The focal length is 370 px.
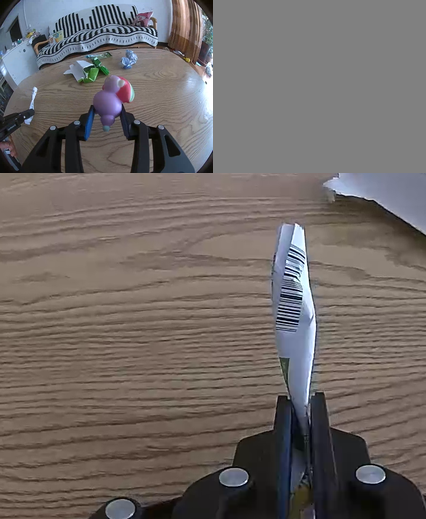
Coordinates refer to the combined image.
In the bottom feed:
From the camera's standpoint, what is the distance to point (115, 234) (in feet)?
0.69

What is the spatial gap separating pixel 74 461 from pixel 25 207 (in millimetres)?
186

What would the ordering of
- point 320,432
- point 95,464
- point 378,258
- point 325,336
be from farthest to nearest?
1. point 378,258
2. point 325,336
3. point 95,464
4. point 320,432

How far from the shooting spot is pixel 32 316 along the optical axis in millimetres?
174

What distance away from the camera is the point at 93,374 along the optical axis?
157 mm

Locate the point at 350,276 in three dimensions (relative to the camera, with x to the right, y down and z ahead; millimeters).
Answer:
(78, -39, 193)

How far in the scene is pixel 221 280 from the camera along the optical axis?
19.0cm

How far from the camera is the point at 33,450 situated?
13.7 cm

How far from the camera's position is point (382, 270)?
198mm

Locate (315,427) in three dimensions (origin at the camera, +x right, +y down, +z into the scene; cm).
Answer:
(2.7, 2.3, 9.5)

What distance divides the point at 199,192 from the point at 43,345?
0.14 m

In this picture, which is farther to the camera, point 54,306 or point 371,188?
point 371,188

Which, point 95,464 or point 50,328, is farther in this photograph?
point 50,328

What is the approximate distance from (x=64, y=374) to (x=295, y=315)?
0.11m

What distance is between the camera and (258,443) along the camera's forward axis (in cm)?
9.5

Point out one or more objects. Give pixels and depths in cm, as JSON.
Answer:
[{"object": "barcode", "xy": [295, 304], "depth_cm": 9.4}, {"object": "wooden table", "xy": [57, 300], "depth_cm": 18.1}]

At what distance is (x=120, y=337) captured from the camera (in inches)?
6.63

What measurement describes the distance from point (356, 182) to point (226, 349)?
0.17 metres
